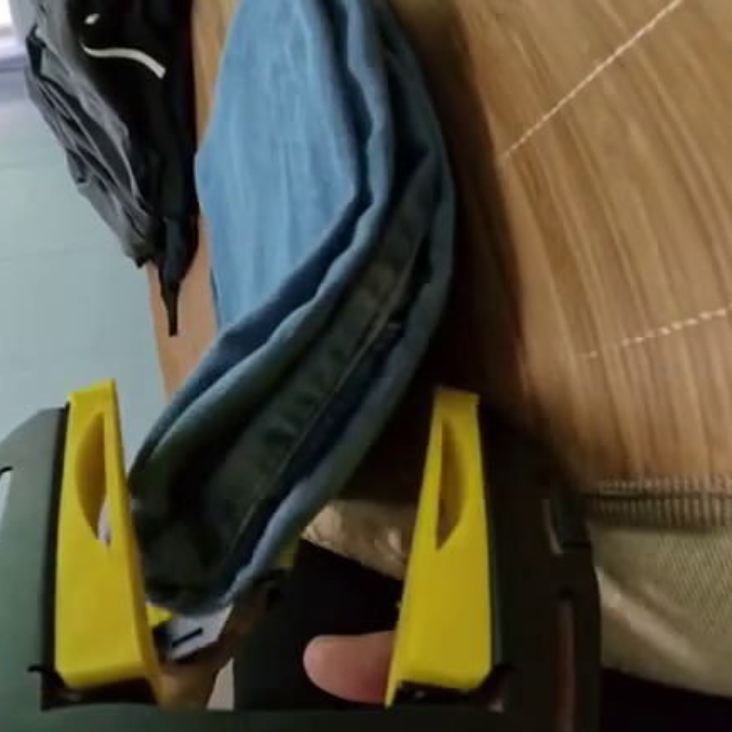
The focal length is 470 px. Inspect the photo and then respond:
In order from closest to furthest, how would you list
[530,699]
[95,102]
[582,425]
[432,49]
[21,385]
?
1. [530,699]
2. [582,425]
3. [432,49]
4. [95,102]
5. [21,385]

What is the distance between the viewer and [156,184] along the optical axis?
658 mm

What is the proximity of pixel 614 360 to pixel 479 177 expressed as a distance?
0.236 ft

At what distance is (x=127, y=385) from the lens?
167.1 cm

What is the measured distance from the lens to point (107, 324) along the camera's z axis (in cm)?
169.8

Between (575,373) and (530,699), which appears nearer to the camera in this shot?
(530,699)

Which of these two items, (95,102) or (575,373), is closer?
(575,373)

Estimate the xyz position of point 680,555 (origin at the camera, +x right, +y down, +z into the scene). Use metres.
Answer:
(0.076, 0.042, 0.094)

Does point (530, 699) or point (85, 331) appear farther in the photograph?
point (85, 331)

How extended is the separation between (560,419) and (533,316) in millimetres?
30

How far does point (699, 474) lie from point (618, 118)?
0.082m

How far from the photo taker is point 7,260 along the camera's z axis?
5.112 ft

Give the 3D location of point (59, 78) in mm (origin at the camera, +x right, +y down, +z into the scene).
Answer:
(-495, -509, 611)

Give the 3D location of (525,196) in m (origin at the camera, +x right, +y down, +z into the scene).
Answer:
(0.047, -0.049, 0.130)

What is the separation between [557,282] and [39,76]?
0.941m

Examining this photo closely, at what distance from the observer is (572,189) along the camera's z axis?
114 millimetres

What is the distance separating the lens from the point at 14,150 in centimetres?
164.3

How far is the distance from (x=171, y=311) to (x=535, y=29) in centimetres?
108.9

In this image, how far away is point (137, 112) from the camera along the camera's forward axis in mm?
607

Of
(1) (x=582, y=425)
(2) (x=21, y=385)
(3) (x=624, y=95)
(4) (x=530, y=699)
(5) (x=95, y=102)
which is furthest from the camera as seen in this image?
(2) (x=21, y=385)

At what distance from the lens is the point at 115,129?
2.052ft

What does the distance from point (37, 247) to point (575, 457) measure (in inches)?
83.87

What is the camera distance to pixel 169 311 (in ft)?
3.566
